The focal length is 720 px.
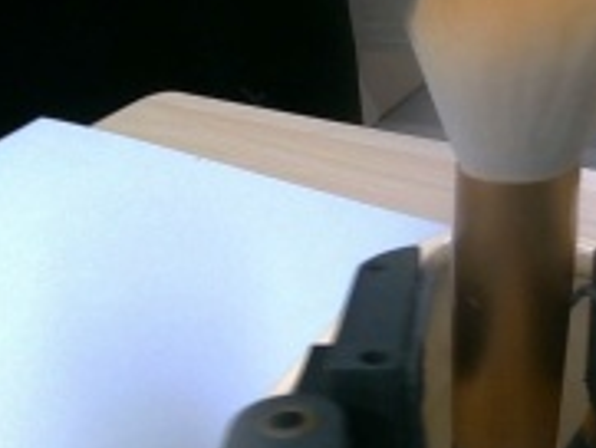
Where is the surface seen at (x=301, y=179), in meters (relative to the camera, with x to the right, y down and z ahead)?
(0.004, -0.027, 0.455)

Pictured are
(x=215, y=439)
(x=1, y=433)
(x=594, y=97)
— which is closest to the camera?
(x=594, y=97)

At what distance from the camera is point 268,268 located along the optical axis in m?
0.350

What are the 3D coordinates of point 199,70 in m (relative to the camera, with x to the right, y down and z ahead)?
(-0.197, -0.320, 1.593)

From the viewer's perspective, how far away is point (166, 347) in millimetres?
320

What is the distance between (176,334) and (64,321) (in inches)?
2.50

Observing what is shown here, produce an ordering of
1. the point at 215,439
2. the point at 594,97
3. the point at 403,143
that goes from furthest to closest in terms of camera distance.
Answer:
1. the point at 403,143
2. the point at 215,439
3. the point at 594,97

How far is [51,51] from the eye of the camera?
1.433 m

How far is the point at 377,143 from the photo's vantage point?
1.545ft

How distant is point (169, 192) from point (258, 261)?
106 mm

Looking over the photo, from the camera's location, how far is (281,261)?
1.155 ft

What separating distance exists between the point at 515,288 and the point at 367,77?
188.7 centimetres

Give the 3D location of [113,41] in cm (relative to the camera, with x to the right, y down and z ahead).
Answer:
(-34.6, -35.4, 151.2)

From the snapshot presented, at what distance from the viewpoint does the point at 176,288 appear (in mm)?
357

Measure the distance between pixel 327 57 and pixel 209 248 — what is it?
1.032 m

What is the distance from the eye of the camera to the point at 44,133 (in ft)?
1.876

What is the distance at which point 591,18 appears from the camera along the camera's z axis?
84 mm

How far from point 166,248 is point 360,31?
1.406 metres

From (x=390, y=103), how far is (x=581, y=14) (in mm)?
1976

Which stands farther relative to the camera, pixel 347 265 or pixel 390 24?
pixel 390 24

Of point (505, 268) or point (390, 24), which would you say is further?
point (390, 24)

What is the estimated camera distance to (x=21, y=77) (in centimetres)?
140.4

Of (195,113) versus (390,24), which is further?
(390,24)
